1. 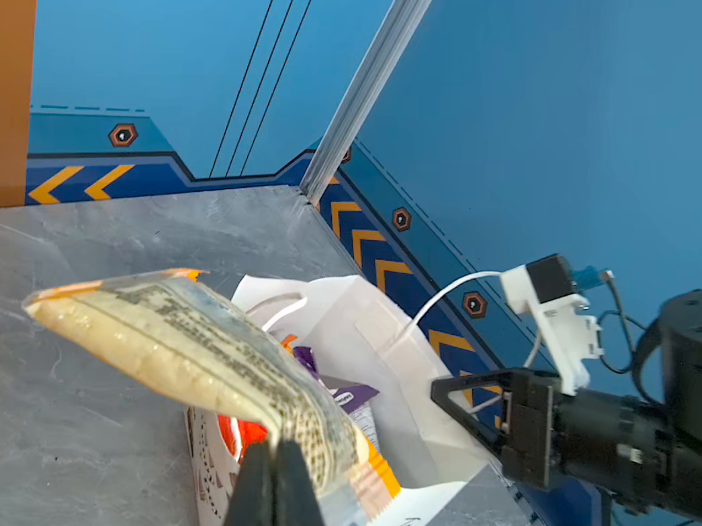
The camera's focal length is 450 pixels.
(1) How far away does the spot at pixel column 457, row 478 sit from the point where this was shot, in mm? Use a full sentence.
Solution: Relative to the camera, the spot at pixel column 457, row 478 sits at a depth of 405 millimetres.
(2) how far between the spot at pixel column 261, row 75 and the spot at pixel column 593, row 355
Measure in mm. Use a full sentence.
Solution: The segment joining the spot at pixel column 261, row 75 and the spot at pixel column 593, row 355 has a length of 612 millimetres.
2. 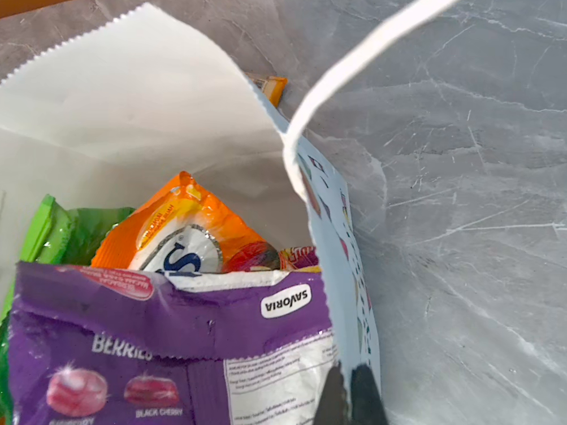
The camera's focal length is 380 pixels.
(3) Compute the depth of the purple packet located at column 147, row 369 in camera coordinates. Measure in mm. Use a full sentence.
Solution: The picture puts the purple packet located at column 147, row 369 at a depth of 122 millimetres.
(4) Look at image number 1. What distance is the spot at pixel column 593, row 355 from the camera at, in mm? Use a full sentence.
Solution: The distance between the lens and the spot at pixel column 593, row 355 is 366 millimetres.
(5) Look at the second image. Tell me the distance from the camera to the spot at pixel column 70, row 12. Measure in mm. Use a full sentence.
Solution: The camera is separated from the spot at pixel column 70, row 12 by 630 millimetres.
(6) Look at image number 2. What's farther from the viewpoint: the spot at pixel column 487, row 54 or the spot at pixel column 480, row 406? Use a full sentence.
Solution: For the spot at pixel column 487, row 54 versus the spot at pixel column 480, row 406, the deeper object is the spot at pixel column 487, row 54.
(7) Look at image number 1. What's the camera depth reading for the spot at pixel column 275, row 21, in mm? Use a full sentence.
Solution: The estimated depth of the spot at pixel column 275, row 21 from the camera is 673 millimetres.
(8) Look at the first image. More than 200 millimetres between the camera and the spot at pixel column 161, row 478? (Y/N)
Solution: Y
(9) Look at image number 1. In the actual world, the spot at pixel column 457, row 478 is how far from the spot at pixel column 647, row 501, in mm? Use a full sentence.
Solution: A straight line from the spot at pixel column 457, row 478 to the spot at pixel column 647, row 501 would be 126 millimetres long.
